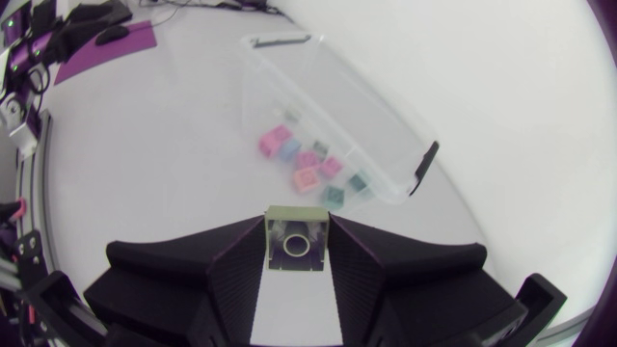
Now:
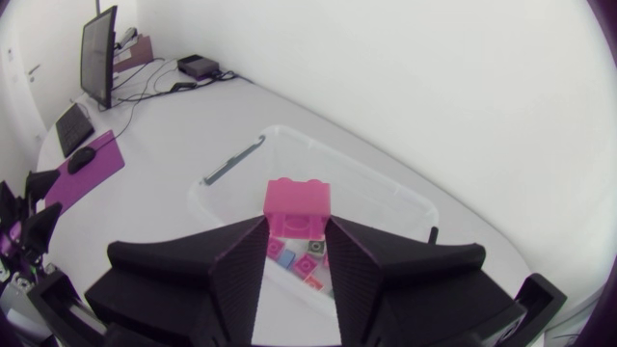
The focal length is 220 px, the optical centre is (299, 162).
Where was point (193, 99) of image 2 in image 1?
[235, 20]
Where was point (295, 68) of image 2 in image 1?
[337, 21]
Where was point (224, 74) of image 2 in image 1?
[269, 8]
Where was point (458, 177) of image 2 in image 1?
[452, 158]
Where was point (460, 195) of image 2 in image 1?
[450, 176]
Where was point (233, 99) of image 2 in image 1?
[273, 29]
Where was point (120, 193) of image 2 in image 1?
[146, 65]
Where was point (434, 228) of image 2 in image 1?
[433, 145]
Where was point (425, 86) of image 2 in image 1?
[446, 67]
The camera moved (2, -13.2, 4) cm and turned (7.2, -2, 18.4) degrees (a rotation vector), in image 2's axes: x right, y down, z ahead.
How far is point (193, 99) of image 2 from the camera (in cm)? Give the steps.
Match in image 1: (235, 20)
Lens distortion: too large to triangulate
Depth by eye ≈ 70.8 cm
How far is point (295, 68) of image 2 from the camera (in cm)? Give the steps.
Match in image 1: (337, 21)
Lens distortion: too large to triangulate
Depth by eye ≈ 66.4 cm
